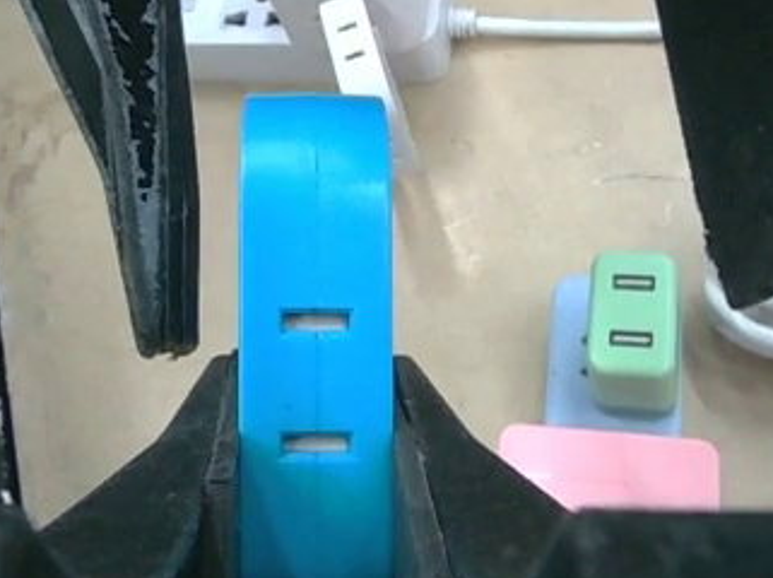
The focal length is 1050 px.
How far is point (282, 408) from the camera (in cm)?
10.5
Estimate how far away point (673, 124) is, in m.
0.420
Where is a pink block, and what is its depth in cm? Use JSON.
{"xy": [603, 468], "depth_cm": 28.2}
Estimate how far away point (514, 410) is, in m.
0.382
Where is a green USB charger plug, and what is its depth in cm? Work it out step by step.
Position in the image: (636, 316)
Opposite edges: (633, 254), (633, 413)
Apparent span = 413 - 254 = 159 px
True span ~ 4.9 cm
Distance from the camera = focal length * true span / apparent span = 1050 * 4.9 / 159 = 32.4 cm
